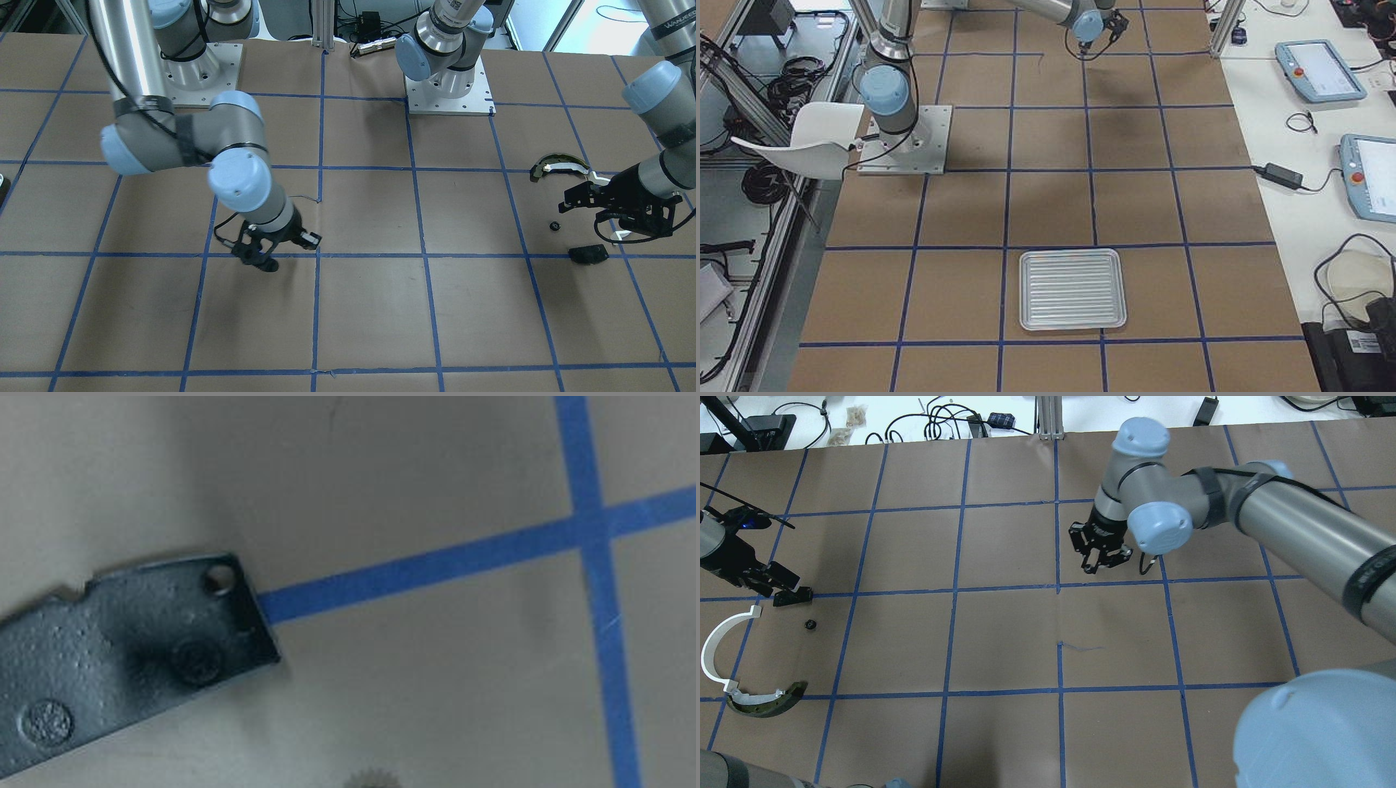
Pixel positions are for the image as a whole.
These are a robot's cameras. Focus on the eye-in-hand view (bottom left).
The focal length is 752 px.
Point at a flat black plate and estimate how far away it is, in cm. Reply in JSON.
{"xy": [110, 662], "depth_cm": 21.5}
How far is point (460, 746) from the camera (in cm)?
25.5
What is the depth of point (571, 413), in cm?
23.4
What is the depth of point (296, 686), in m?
0.24
